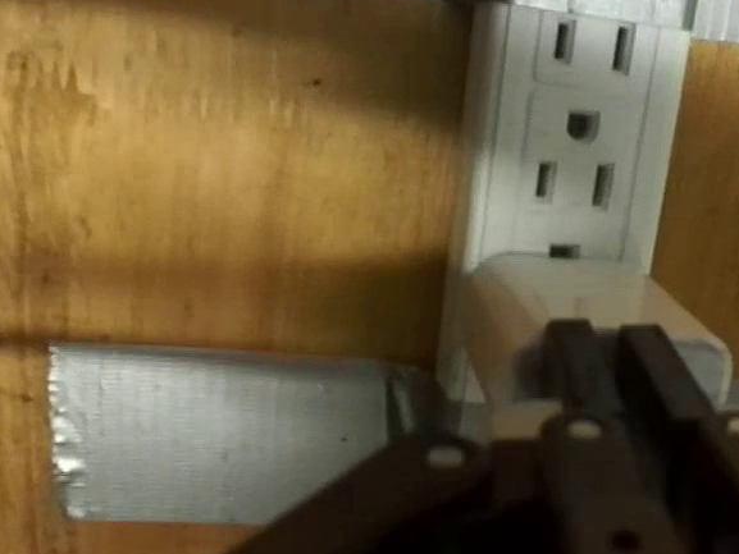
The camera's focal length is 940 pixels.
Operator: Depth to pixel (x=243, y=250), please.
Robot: roughly 232 mm
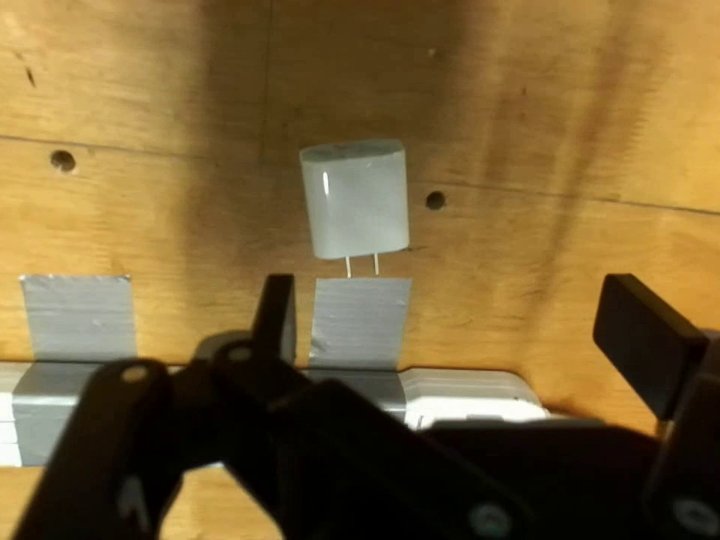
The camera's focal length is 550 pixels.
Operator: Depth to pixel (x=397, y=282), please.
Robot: roughly 271 mm
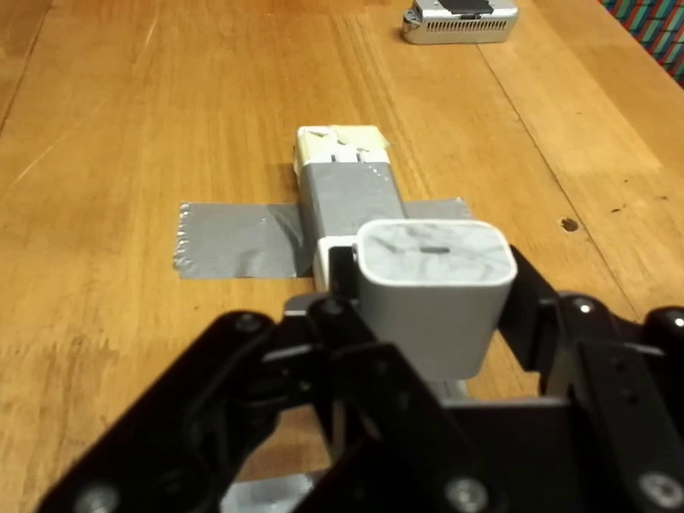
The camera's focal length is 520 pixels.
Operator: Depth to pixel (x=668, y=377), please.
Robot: roughly 116 mm
